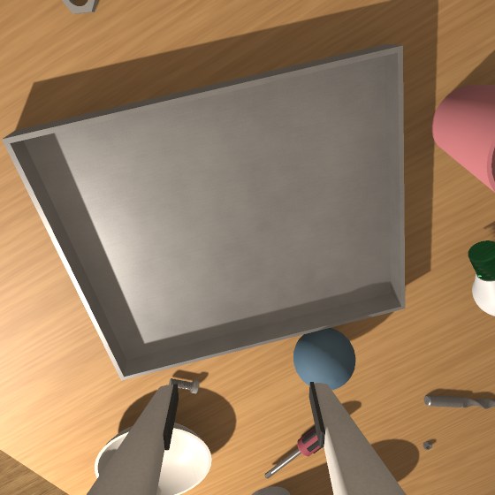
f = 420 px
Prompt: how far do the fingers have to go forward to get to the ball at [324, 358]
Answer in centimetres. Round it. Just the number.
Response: 18

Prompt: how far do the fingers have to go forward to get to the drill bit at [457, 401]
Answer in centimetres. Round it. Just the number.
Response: 25

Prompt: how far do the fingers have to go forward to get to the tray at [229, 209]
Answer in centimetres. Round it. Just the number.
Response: 20

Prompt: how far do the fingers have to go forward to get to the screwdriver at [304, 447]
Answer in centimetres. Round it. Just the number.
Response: 22

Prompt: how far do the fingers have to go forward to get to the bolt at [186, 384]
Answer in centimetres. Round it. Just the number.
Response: 21

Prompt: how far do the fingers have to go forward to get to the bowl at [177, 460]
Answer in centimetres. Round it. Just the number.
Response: 22

